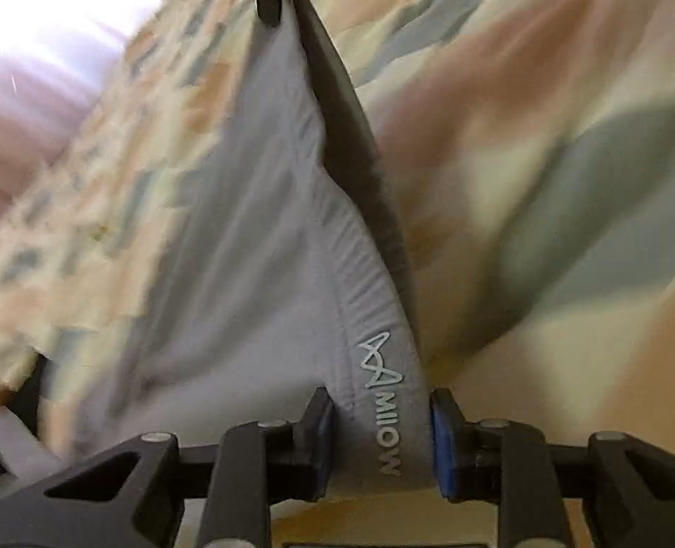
### dist the spot at pixel <665, 358> to the spot at pixel <115, 349>?
(A) 0.574 meters (B) 0.291 meters
(A) 0.574 meters

### From where the camera sits, does the spot at pixel <133, 23> lie nearer than the spot at pixel <98, 318>?
(A) Yes (B) No
(B) No

### Estimate the real-world distance between the spot at pixel <133, 23> and the spot at pixel <213, 140>.
(A) 1.475 meters (B) 2.980 meters
(A) 1.475 meters

### How far is the spot at pixel <115, 349> from me, looking through this camera?
(A) 0.284 meters (B) 0.593 meters
(B) 0.593 meters

### Does the spot at pixel <49, 9> or the spot at pixel <665, 358> sit farther from the camera?
(A) the spot at pixel <49, 9> (B) the spot at pixel <665, 358>
(A) the spot at pixel <49, 9>

